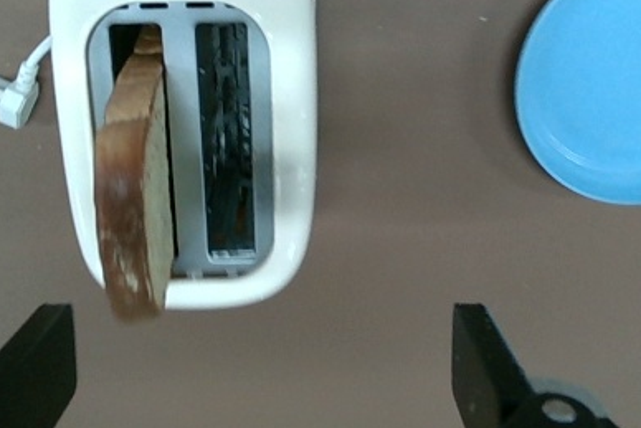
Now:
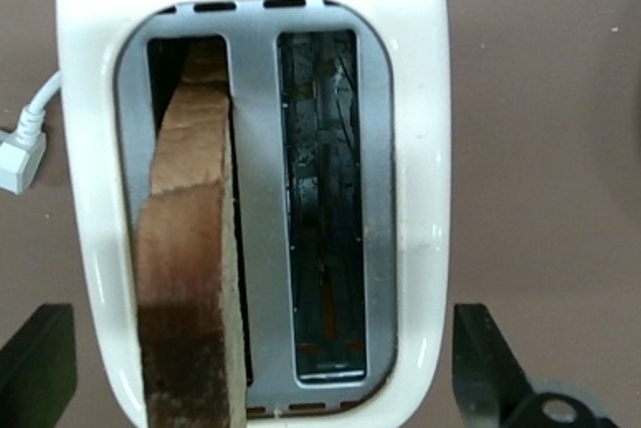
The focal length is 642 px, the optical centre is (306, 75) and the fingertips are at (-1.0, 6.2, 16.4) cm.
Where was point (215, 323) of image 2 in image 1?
[137, 193]
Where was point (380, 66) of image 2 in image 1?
[262, 49]
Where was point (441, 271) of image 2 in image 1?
[307, 188]
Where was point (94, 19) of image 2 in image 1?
[74, 10]
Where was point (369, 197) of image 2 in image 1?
[256, 135]
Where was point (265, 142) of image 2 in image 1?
[186, 95]
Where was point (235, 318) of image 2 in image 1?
[158, 203]
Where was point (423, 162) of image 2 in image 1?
[291, 115]
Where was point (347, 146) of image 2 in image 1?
[243, 100]
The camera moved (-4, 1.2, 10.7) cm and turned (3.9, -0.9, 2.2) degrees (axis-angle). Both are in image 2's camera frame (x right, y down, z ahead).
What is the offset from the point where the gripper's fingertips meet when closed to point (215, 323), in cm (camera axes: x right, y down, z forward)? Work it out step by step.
Same point in image 1: (137, 193)
Lens distortion: small
Without the rotation = (137, 193) rotated by (-3.9, 0.9, -2.2) degrees = (151, 245)
Parallax in y = 245 − 323 = -78 px
Pixels from centre = 245 − 75 = 170 px
Depth = (focal length × move down − pixels from centre × move ahead) ÷ parallax = (642 × 1.2 − 170 × 10.7) ÷ (-78) = (770.4 − 1819) ÷ (-78) = -1048.6 ÷ (-78) = 13.4 cm
Right of the camera = (x − centre x) × depth ÷ focal length = (215 − 306) × 13.4 ÷ 642 = -1.9 cm
Down from the camera = (y − centre y) × depth ÷ focal length = (323 − 75) × 13.4 ÷ 642 = 5.2 cm
Offset = (right, down, depth) − fingertips = (-1.9, 5.2, 13.4) − (-1.0, 6.2, 16.4) = (-0.9, -1.0, -3.0) cm
Would the fingertips close on that exact spot? maybe
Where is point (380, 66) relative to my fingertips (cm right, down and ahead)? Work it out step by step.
Same point in image 1: (262, 49)
Lens distortion: small
Without the rotation = (262, 49) rotated by (-3.9, 0.9, -2.2) degrees = (272, 94)
Parallax in x = 272 − 380 = -108 px
Pixels from centre = 272 − 306 = -34 px
Depth = (focal length × move right − pixels from centre × move ahead) ÷ parallax = (642 × (-4) − (-34) × 10.7) ÷ (-108) = (-2568 − (-363.8)) ÷ (-108) = -2204.2 ÷ (-108) = 20.4 cm
Right of the camera = (x − centre x) × depth ÷ focal length = (380 − 306) × 20.4 ÷ 642 = 2.4 cm
Down from the camera = (y − centre y) × depth ÷ focal length = (66 − 75) × 20.4 ÷ 642 = -0.3 cm
Offset = (right, down, depth) − fingertips = (2.4, -0.3, 20.4) − (-1.0, 6.2, 16.4) = (3.4, -6.5, 4.0) cm
Would the fingertips close on that exact spot? no
